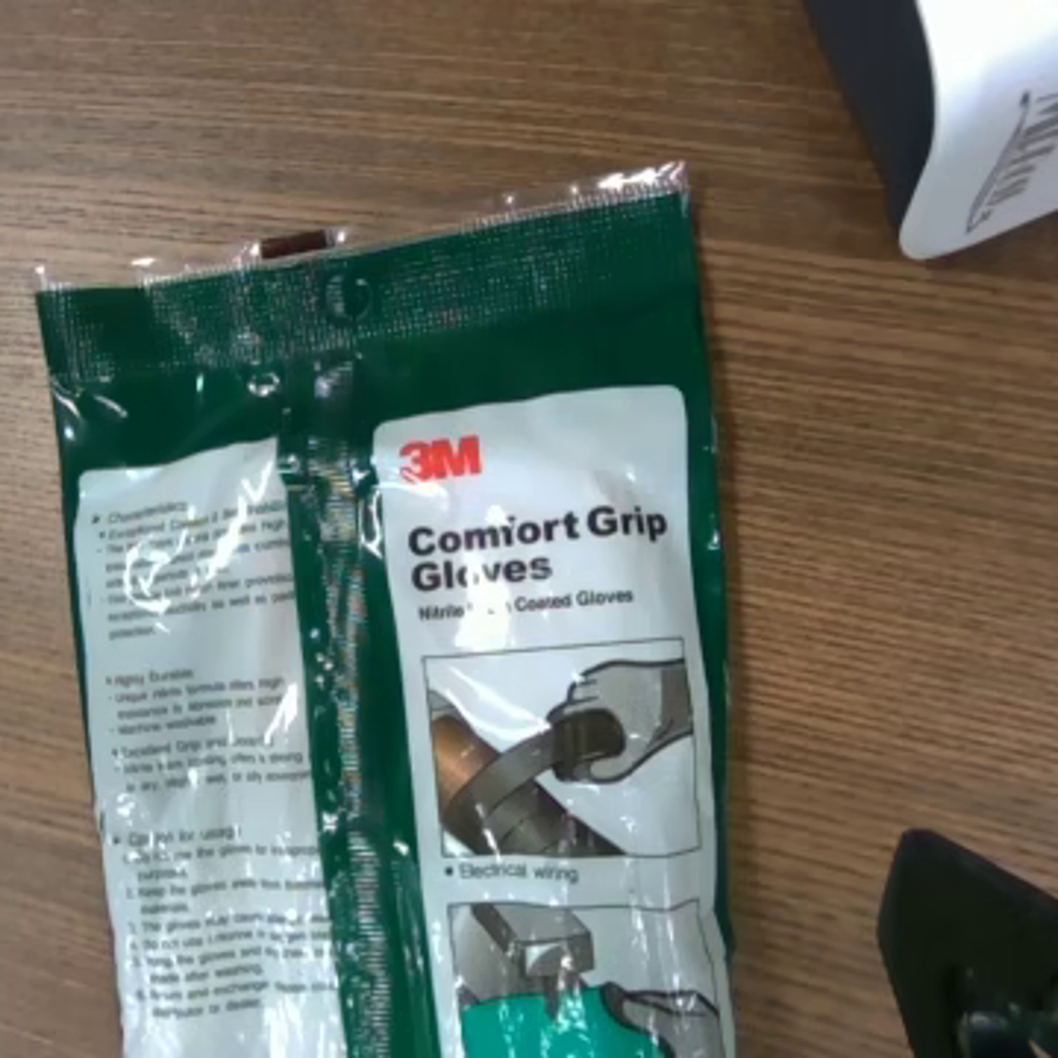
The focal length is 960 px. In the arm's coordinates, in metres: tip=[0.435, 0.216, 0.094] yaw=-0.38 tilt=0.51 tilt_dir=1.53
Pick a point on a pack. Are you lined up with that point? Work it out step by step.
Pack: at (389, 480)
Where the gripper would land: (508, 734)
Offset right in the picture ≈ -0.024 m
Offset up in the picture ≈ 0.049 m
Picture right, in the arm's axes = (cos(yaw), sin(yaw)) = (cos(-0.38), sin(-0.38)) = (0.929, -0.371)
Picture up, in the arm's axes = (-sin(yaw), cos(yaw)) = (0.371, 0.929)
Move = offset right × picture right + offset up × picture up = -0.024 × (0.929, -0.371) + 0.049 × (0.371, 0.929) = (-0.004, 0.054) m
New position = tip + move = (0.435, 0.216) + (-0.004, 0.054) = (0.431, 0.270) m
Distance to move = √((-0.004)² + 0.054²) = 0.054 m
Lined up (within 0.02 m)? 0.054 ≥ 0.02, so no
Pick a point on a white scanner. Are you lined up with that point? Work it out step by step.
White scanner: at (1030, 101)
Where the gripper would land: (508, 734)
Offset right in the picture ≈ 0.078 m
Offset up in the picture ≈ 0.098 m
Picture right, in the arm's axes = (cos(yaw), sin(yaw)) = (cos(-0.38), sin(-0.38)) = (0.929, -0.371)
Picture up, in the arm's axes = (-sin(yaw), cos(yaw)) = (0.371, 0.929)
Move = offset right × picture right + offset up × picture up = 0.078 × (0.929, -0.371) + 0.098 × (0.371, 0.929) = (0.109, 0.062) m
New position = tip + move = (0.435, 0.216) + (0.109, 0.062) = (0.544, 0.278) m
Distance to move = √(0.109² + 0.062²) = 0.125 m
Lined up (within 0.02 m)? 0.125 ≥ 0.02, so no
